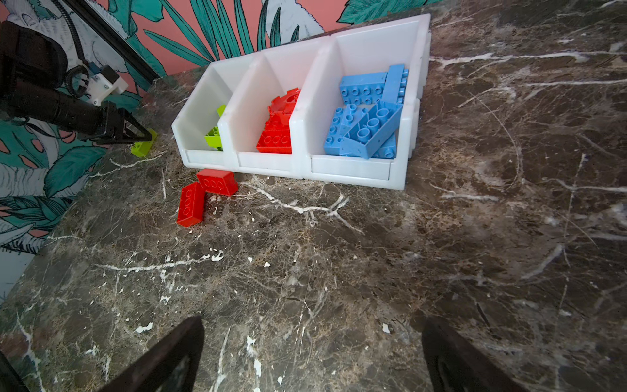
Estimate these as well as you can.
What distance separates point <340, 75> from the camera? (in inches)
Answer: 12.3 in.
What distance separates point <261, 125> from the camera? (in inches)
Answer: 13.8 in.
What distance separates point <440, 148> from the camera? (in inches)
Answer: 10.1 in.
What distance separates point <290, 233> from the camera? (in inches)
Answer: 11.1 in.
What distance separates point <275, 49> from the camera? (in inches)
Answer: 13.2 in.
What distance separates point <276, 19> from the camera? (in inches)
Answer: 19.7 in.
